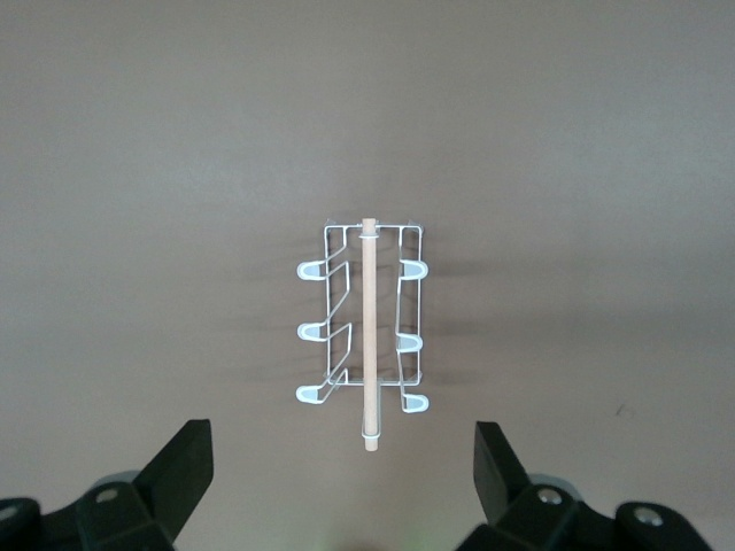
Operator: From where this photo was taken, how far away is pixel [320, 285]? Answer in cm. Reply in plain English.
Robot: Pixel [320, 285] is at a depth of 63.2 centimeters.
Operator: How long would a straight line from pixel [36, 529] to pixel [383, 411] be? Answer in cm. Reply in plain English.
Robot: The estimated distance from pixel [383, 411] to pixel [36, 529] is 58.6 centimeters.
Operator: How much distance separates the camera from pixel [82, 226]? Answer in cm. Reply in plain English.
Robot: The estimated depth of pixel [82, 226] from the camera is 63.0 centimeters.
